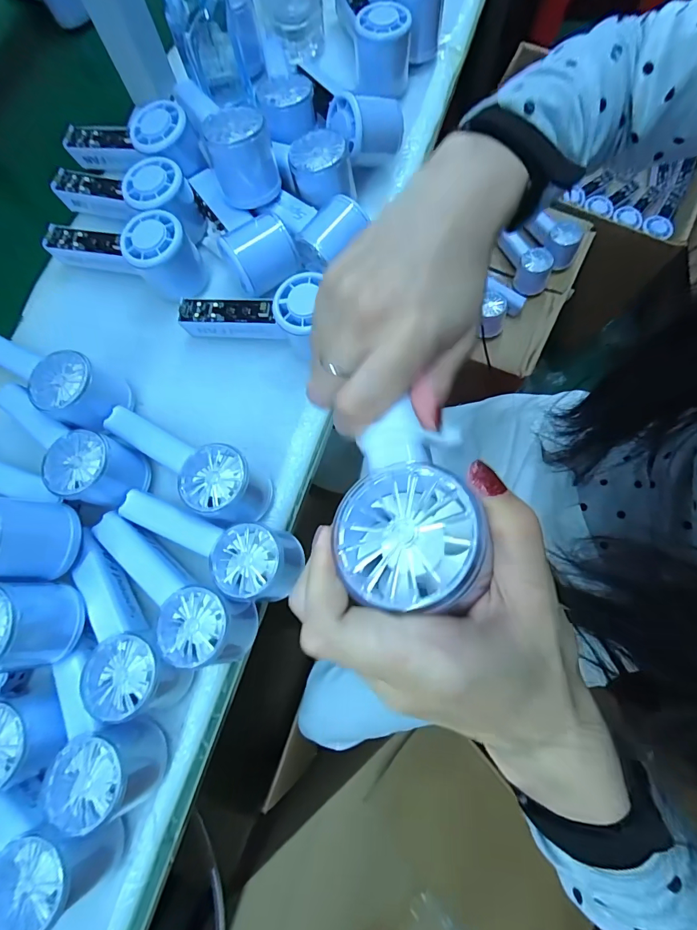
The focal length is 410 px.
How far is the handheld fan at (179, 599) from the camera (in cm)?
32.2
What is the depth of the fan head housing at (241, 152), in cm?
37.5
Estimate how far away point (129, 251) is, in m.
0.368
